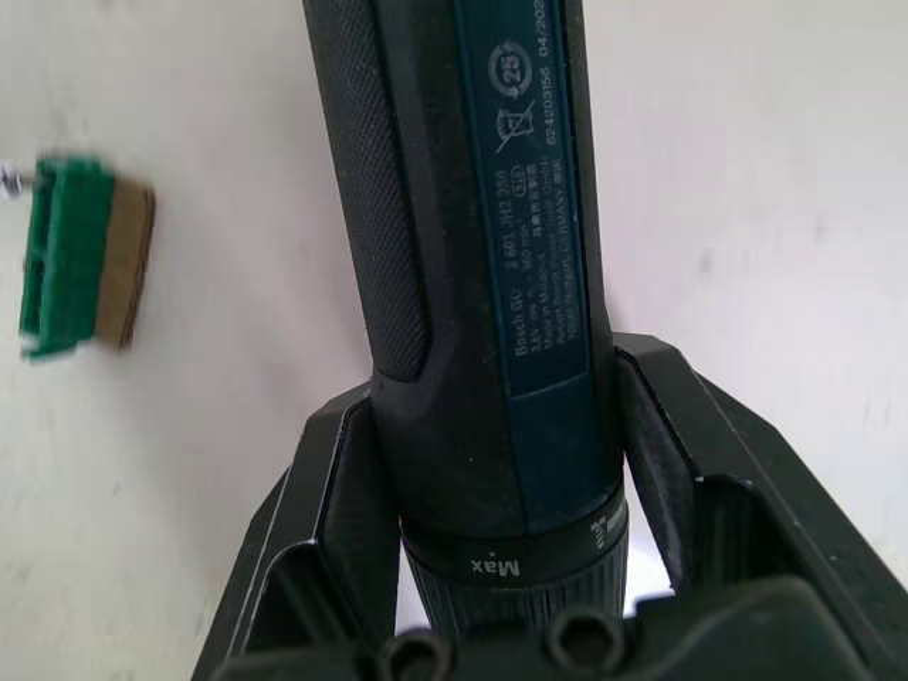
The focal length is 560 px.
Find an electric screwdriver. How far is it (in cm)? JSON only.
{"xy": [456, 100], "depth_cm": 6.0}
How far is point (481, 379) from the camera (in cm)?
6.9
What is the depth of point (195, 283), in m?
0.124
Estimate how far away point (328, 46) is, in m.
0.063
